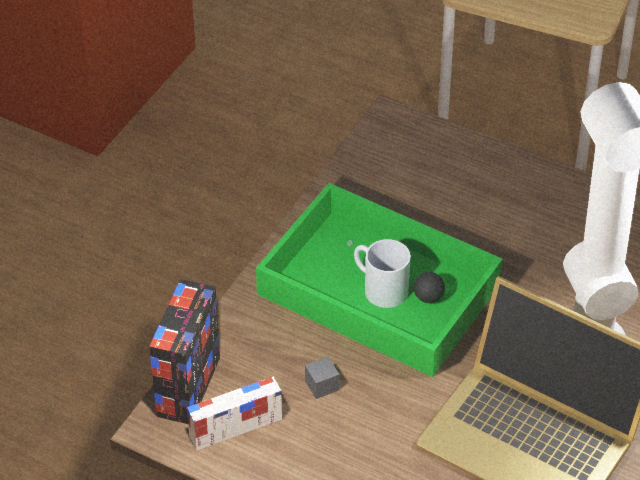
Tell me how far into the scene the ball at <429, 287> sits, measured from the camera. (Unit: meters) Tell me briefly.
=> Roughly 3.56 meters.
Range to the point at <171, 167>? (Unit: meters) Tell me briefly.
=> Around 4.97 meters.
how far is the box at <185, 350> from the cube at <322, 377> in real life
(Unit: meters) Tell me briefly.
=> Close to 0.29 meters.
